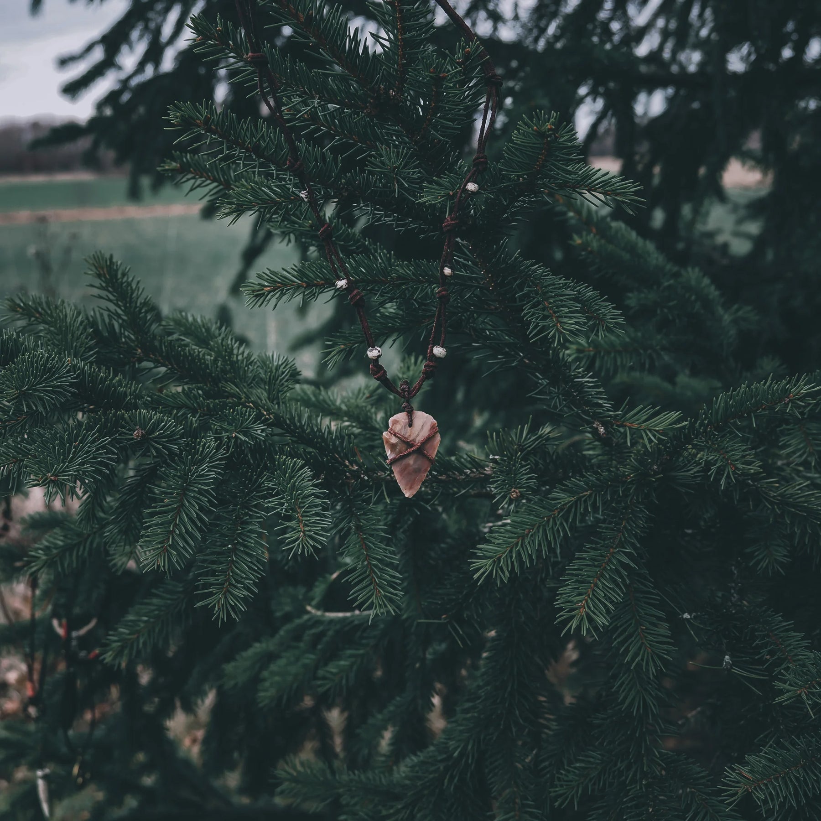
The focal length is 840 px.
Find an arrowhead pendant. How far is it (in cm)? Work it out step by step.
Position in the image: (411, 448)
Edge pixels: (408, 496), (414, 411)
Size in the image = sqrt((414 - 408)**2 + (496 - 411)**2) = 85 px
Physical size ~ 3.5 cm
Depth = focal length * physical size / size in the image = 840 * 3.5 / 85 = 34.6 cm
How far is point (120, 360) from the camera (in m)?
0.40
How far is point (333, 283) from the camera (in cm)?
35.0
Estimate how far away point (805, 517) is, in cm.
35.3
